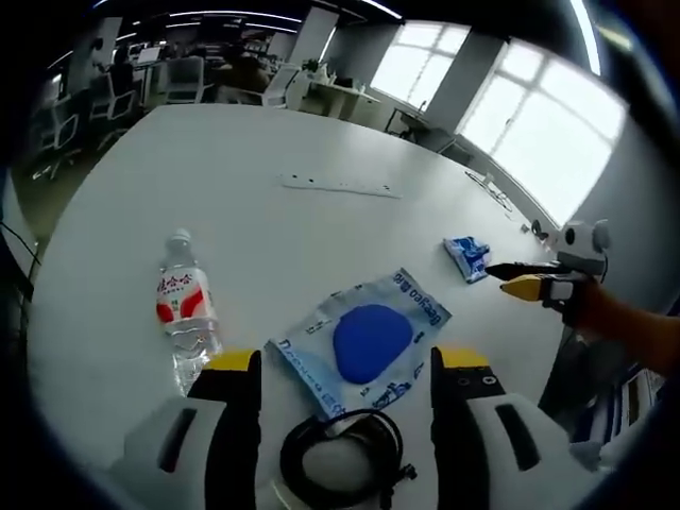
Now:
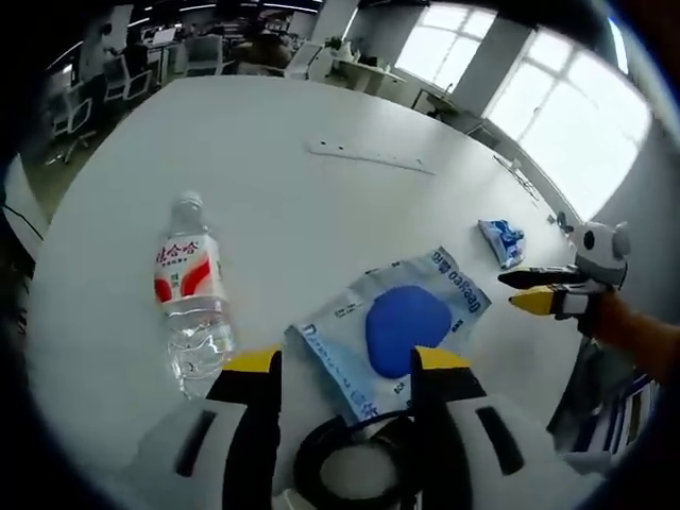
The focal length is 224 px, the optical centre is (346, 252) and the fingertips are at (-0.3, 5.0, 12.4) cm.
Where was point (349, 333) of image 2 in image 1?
[319, 346]
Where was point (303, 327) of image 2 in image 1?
[279, 342]
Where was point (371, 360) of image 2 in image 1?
[339, 368]
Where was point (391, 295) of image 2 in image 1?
[355, 313]
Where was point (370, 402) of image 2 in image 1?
[339, 403]
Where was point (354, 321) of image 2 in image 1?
[323, 336]
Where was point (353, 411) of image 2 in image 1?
[324, 411]
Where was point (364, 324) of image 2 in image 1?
[332, 338]
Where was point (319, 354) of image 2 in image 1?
[293, 363]
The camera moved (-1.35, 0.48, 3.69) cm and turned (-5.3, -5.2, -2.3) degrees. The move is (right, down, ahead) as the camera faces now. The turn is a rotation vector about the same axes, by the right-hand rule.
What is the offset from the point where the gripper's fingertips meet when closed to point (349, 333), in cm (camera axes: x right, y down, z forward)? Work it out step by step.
Match in image 1: (319, 346)
Lens distortion: too large to triangulate
Depth by eye ≈ 17.5 cm
Right of the camera ≈ 0.2 cm
Down from the camera ≈ 6.6 cm
Offset = (right, down, depth) − fingertips = (0.2, 6.6, 17.5) − (-0.3, 5.0, 12.4) = (0.5, 1.6, 5.1) cm
Between the fingers? no
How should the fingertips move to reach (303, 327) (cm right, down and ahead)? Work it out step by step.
Match in image 1: (279, 342)
Lens distortion: too large to triangulate
Depth by eye ≈ 16.5 cm
Right of the camera ≈ -3.3 cm
Down from the camera ≈ 5.8 cm
Offset = (right, down, depth) − fingertips = (-3.3, 5.8, 16.5) − (-0.3, 5.0, 12.4) = (-3.0, 0.8, 4.1) cm
Between the fingers? no
